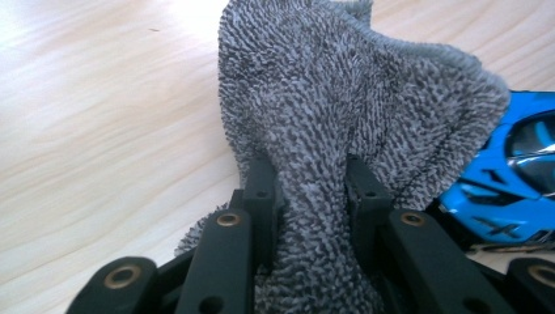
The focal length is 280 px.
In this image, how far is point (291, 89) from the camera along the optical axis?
9.2 cm

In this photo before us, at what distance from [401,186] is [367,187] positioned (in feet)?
0.080

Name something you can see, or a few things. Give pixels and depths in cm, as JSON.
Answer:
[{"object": "grey fuzzy cloth", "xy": [340, 124], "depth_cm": 9.0}]

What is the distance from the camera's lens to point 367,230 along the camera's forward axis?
0.074m

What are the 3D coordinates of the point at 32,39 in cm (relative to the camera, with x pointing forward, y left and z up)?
(16.7, 14.5, 6.9)

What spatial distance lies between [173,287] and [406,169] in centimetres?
7.7

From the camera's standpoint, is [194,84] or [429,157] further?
[194,84]

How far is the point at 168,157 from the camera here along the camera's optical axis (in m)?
0.135

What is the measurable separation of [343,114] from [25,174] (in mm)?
145

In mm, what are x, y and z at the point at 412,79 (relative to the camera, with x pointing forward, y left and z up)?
(96, -46, 26)

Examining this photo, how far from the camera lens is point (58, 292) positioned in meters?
0.110

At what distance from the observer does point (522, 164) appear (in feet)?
0.350

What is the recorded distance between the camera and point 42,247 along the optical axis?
0.117m

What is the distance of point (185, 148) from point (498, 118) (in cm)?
12.6

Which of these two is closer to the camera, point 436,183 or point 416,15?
point 436,183

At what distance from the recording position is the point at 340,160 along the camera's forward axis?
3.37 inches

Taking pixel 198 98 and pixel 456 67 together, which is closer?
pixel 456 67

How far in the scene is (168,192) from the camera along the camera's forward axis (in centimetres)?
12.8
